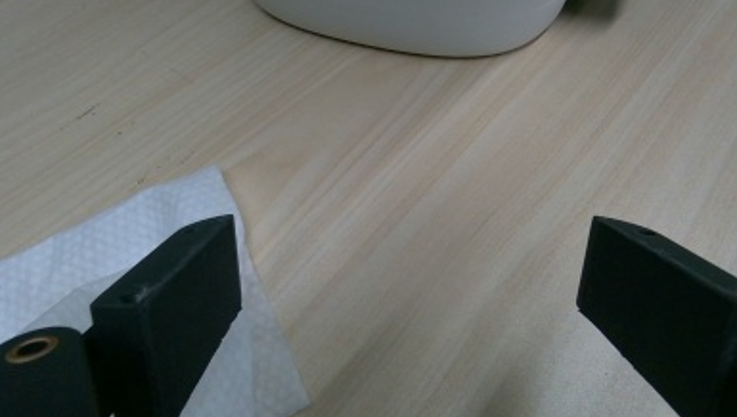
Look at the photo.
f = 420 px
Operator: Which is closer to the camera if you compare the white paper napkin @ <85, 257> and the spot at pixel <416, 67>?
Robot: The white paper napkin @ <85, 257> is closer to the camera.
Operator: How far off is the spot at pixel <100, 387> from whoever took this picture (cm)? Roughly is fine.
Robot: About 7 cm.
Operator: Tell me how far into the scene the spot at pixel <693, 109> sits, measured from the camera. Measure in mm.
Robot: Looks like 174 mm.
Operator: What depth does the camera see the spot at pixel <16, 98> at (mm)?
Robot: That's 211 mm.
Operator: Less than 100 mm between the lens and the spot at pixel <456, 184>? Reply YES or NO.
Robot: NO
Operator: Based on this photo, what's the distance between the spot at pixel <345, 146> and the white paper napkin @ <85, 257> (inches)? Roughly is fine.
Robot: Straight line: 4 in.
